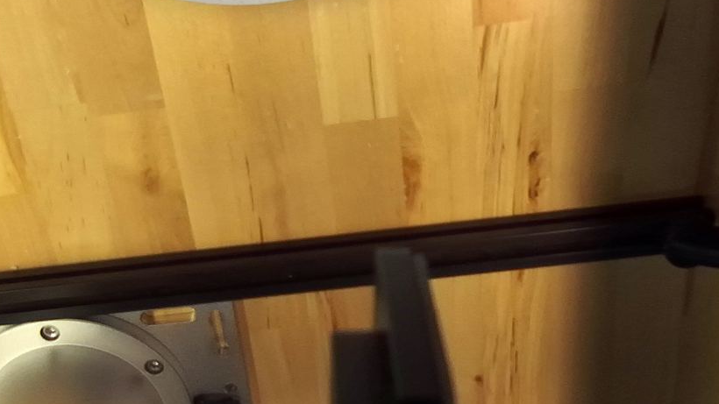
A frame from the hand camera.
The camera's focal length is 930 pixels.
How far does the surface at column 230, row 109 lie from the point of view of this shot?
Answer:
43.3 centimetres
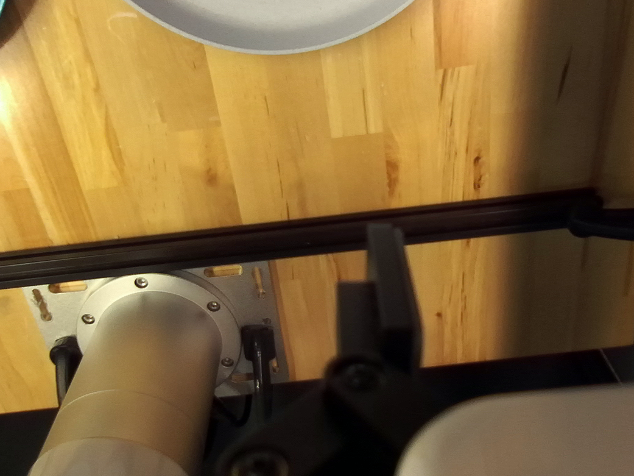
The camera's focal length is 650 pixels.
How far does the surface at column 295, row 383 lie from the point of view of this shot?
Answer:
54.8 centimetres
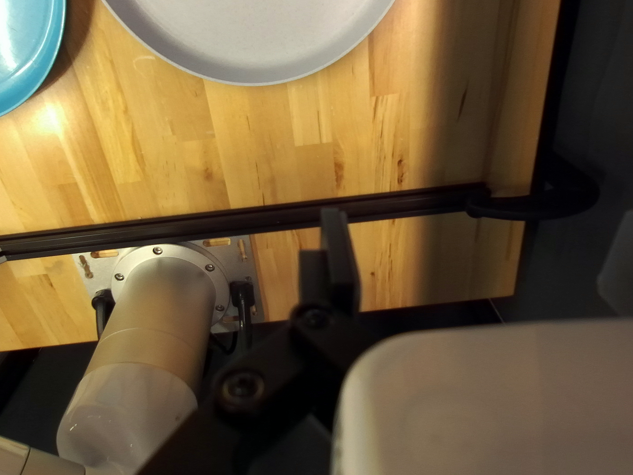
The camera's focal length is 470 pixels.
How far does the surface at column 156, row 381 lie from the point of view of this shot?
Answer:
34.0 centimetres
